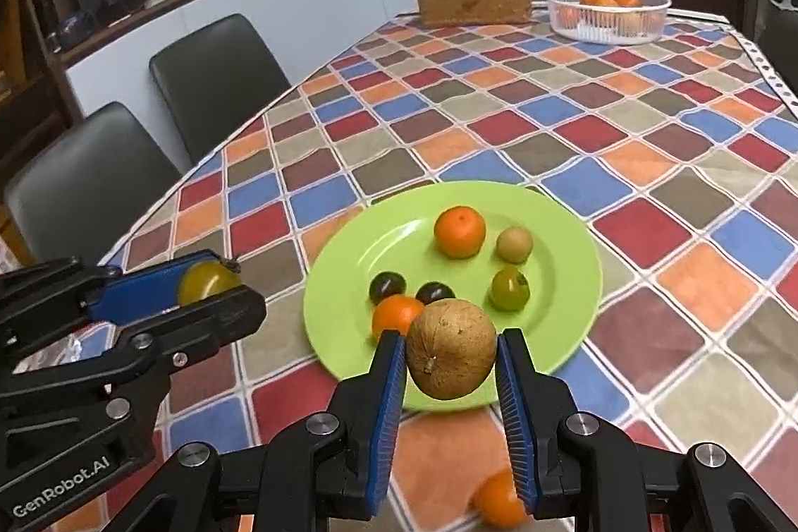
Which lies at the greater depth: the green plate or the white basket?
white basket
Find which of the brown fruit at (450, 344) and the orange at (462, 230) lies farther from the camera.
orange
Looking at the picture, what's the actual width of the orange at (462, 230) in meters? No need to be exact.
0.04
